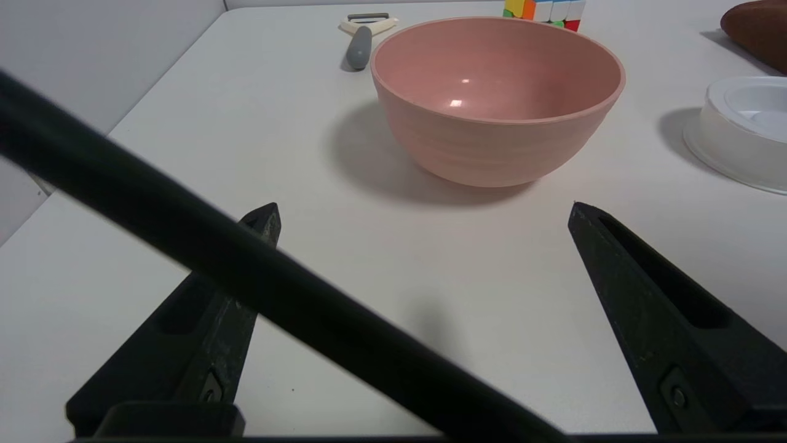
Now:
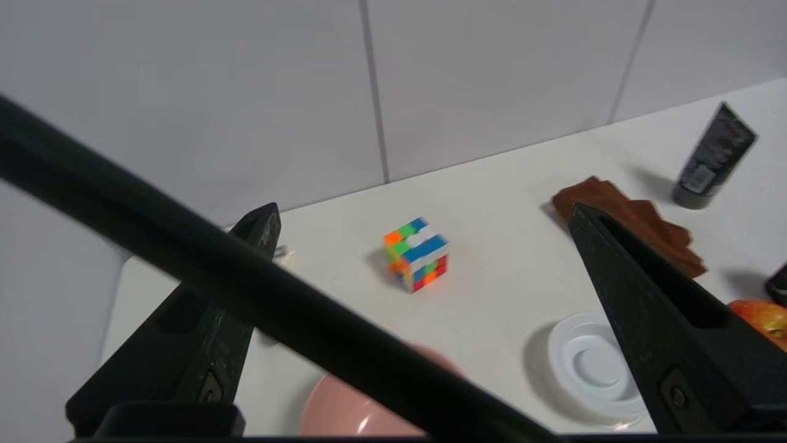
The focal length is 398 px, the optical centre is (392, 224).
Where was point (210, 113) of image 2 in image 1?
out of view
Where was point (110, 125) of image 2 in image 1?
out of view
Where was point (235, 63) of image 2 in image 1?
out of view
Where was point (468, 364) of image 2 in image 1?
hidden
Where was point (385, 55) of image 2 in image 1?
out of view
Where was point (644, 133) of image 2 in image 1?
out of view
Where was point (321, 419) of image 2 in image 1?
[403, 75]
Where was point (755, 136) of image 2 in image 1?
out of view
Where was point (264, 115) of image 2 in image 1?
out of view
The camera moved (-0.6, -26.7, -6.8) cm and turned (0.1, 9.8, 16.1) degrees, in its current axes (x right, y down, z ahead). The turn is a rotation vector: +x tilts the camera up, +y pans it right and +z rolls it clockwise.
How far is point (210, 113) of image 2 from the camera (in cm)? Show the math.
Match in image 1: out of view, so can't triangulate
Depth ≈ 47.3 cm
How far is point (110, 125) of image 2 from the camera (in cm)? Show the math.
Match in image 1: out of view, so can't triangulate
Depth ≈ 45.0 cm
